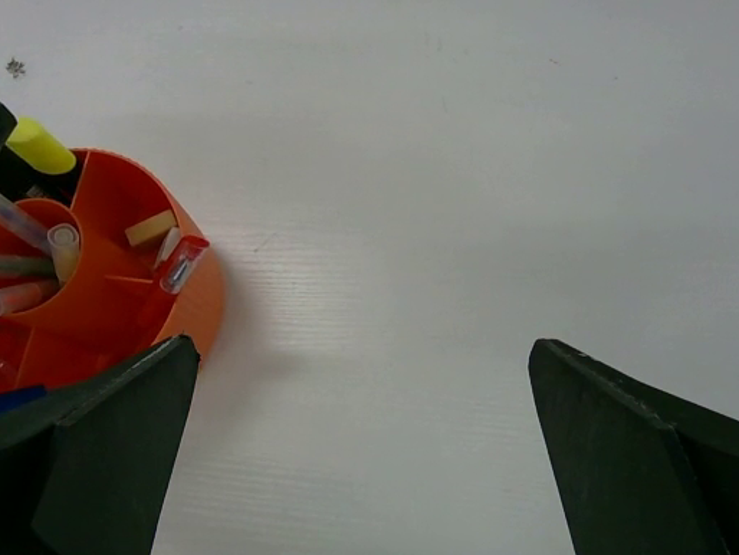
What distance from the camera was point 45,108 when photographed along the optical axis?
17.34 inches

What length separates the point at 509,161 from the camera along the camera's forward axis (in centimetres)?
40.2

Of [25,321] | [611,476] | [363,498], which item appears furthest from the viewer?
[363,498]

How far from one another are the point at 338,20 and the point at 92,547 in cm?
43.6

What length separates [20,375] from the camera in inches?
11.08

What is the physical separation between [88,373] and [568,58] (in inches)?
15.57

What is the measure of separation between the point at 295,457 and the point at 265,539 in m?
0.049

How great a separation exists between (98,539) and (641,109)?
429 mm

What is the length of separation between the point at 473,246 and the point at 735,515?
0.321 metres

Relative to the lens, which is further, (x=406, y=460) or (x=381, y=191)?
(x=381, y=191)

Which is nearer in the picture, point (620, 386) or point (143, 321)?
point (620, 386)

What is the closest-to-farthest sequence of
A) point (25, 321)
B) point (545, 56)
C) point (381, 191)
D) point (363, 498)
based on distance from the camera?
point (25, 321), point (363, 498), point (381, 191), point (545, 56)

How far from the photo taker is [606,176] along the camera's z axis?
0.394 m

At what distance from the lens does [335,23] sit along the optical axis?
44.9 centimetres

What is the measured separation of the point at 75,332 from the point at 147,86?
0.230 meters

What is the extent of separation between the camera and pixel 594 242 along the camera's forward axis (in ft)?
1.246

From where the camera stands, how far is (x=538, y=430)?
0.345 metres

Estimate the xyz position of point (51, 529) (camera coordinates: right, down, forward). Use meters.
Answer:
(-0.047, 0.037, 0.083)

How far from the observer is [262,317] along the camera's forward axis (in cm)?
37.7

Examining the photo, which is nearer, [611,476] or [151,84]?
[611,476]

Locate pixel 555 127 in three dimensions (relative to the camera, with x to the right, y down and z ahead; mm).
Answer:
(134, -108, 409)

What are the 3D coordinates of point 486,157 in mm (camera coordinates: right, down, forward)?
(83, -86, 405)

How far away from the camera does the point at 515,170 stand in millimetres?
400
